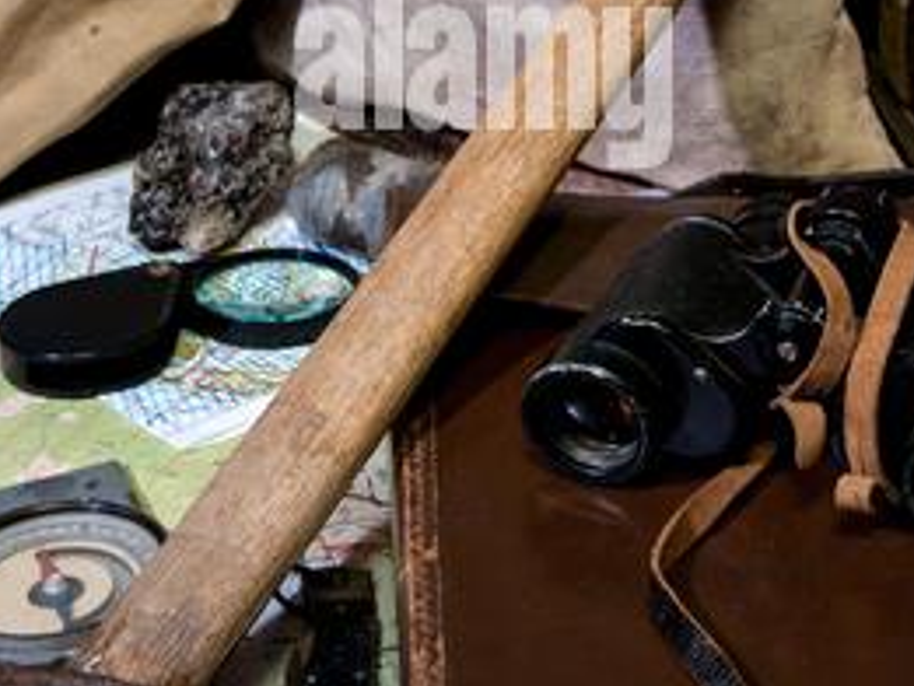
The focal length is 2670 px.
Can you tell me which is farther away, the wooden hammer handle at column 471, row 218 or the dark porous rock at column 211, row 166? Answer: dark porous rock
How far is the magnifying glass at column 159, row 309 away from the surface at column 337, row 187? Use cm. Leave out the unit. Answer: 8.8
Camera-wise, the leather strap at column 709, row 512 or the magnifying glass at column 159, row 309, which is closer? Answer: leather strap
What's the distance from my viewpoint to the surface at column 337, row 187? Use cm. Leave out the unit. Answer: 91.1
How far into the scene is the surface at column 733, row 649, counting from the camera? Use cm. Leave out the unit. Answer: 67.3
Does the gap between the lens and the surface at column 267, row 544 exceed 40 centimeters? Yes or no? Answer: yes
